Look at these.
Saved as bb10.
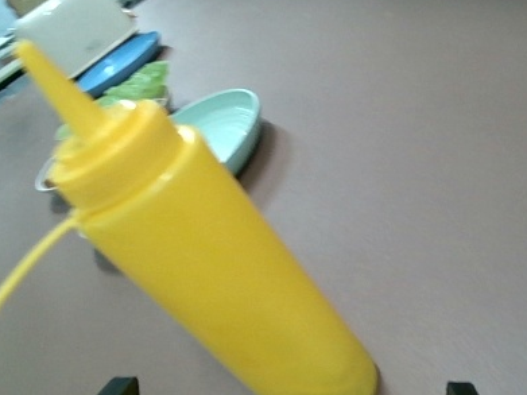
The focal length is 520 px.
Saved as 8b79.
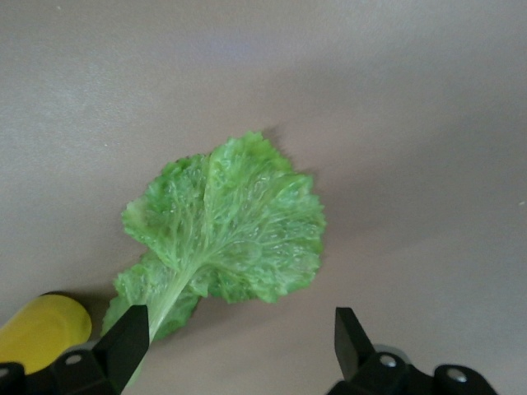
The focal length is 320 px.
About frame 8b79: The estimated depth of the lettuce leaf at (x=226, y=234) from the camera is 0.190 m.
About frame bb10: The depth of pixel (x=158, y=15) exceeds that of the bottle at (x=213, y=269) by 1.193 m.
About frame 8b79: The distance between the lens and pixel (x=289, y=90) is 0.187 m.
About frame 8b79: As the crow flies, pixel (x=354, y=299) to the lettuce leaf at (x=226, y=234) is 0.113 m.
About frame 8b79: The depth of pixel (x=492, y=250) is 0.231 m.
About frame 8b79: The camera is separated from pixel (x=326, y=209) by 0.211 m.
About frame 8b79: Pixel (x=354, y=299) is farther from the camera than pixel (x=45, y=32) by 0.067 m.
